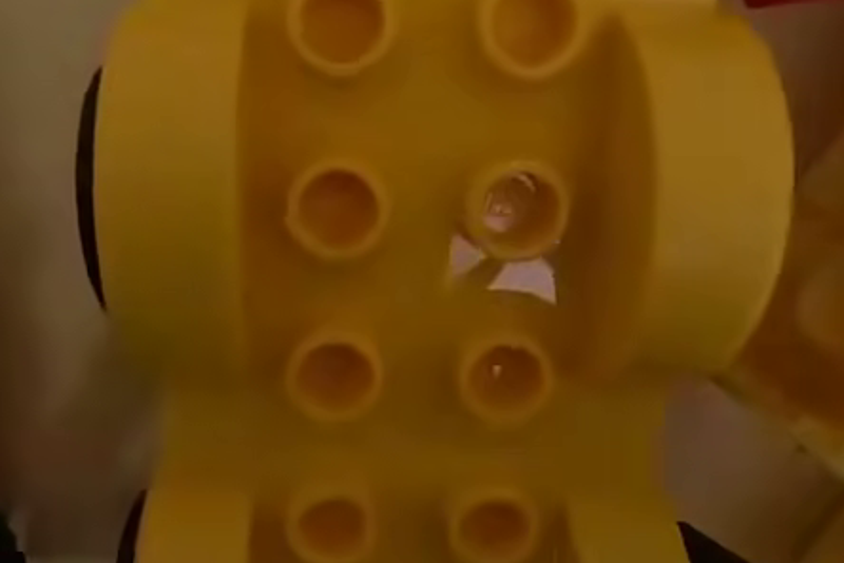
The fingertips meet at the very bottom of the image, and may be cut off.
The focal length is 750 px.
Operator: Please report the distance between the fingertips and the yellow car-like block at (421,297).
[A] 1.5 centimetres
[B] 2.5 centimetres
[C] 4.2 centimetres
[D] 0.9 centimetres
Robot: [C] 4.2 centimetres
